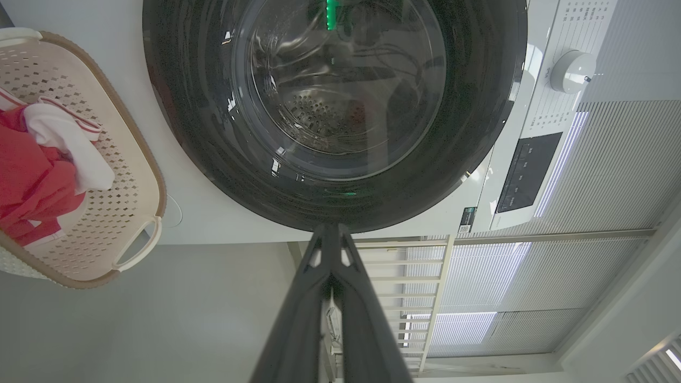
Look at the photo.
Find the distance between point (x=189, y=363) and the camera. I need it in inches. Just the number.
26.5
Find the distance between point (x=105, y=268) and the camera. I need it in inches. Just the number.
13.5
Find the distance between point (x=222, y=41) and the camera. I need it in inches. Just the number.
13.9
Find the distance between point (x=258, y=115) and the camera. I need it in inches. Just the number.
17.0
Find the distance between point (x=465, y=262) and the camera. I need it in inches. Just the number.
73.4
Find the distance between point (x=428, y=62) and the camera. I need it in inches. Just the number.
14.6
